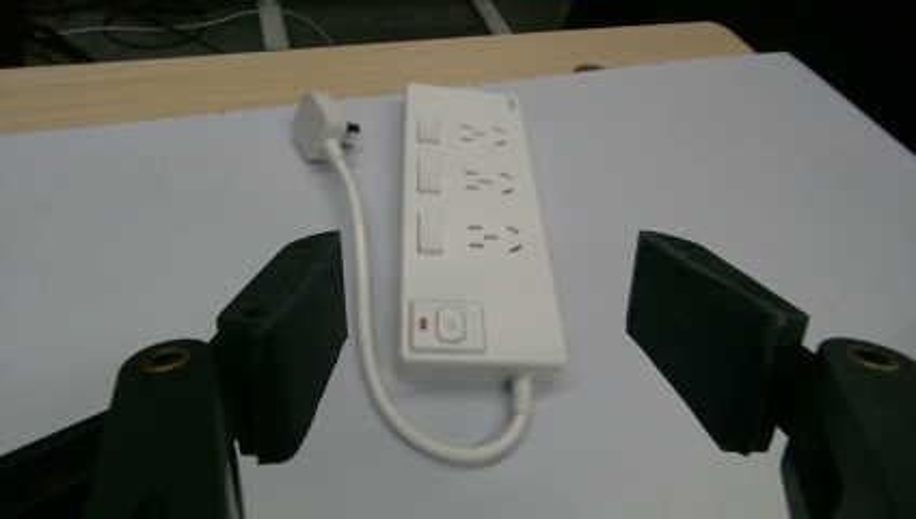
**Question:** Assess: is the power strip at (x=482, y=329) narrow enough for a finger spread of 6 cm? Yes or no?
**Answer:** No.

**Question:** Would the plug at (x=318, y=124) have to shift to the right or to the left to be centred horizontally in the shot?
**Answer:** Right.

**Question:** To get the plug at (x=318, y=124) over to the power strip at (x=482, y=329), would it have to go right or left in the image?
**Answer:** Right.

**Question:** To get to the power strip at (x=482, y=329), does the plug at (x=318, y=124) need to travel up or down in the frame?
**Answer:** Down.

